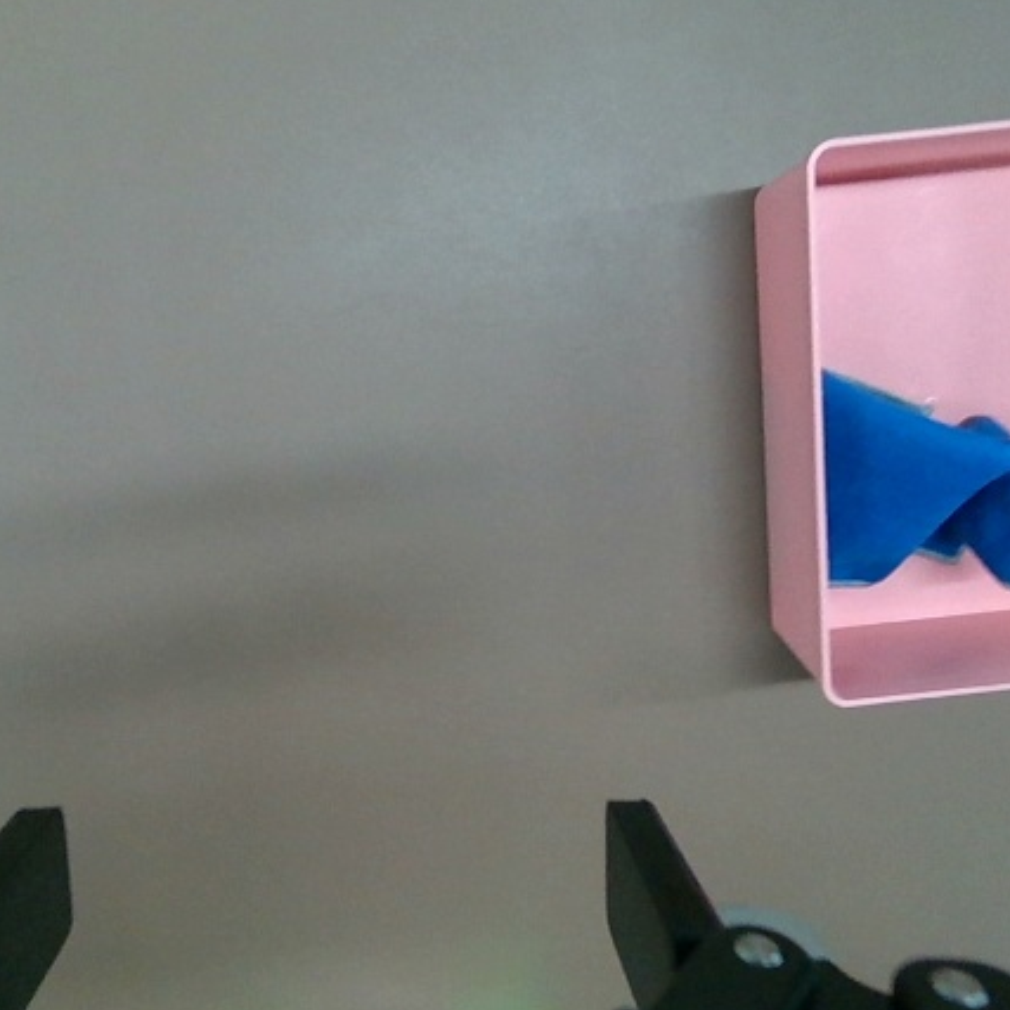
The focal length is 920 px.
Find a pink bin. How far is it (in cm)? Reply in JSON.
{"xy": [966, 268], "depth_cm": 59.1}
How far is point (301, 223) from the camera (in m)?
0.588
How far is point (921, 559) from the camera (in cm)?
62.3
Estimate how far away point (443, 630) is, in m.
0.634
